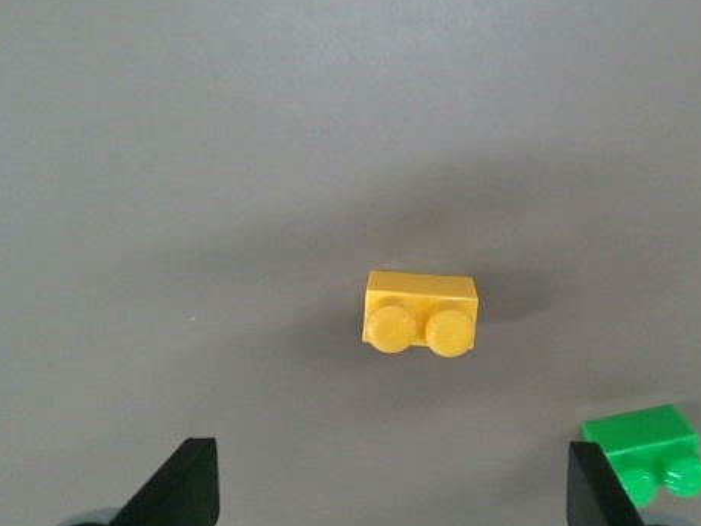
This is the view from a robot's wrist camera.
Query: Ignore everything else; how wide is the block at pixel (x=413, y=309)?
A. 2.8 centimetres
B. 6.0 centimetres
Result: B
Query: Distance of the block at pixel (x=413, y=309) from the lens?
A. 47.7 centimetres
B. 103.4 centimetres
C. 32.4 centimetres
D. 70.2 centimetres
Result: C
